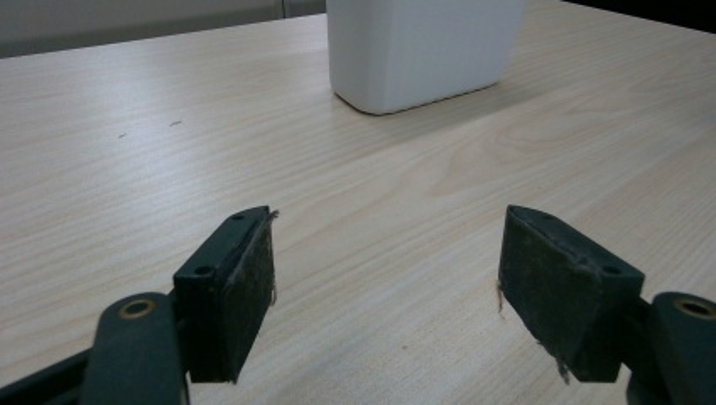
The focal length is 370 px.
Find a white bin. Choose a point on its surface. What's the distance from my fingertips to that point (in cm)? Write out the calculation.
Where the fingertips would meet: at (389, 227), depth ~ 11.4 cm
White bin: at (419, 51), depth ~ 23.9 cm
Ahead = object depth - fingertip depth = 23.9 - 11.4 = 12.5 cm
Right of the fingertips ~ 3.1 cm
Down from the fingertips ~ -10.7 cm
Straight-line distance = sqrt(ahead**2 + right**2 + down**2) = sqrt(12.5**2 + 3.1**2 + (-10.7)**2) = 16.7 cm
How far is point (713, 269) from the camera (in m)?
0.164
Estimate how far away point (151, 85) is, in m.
0.291
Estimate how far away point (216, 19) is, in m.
1.440
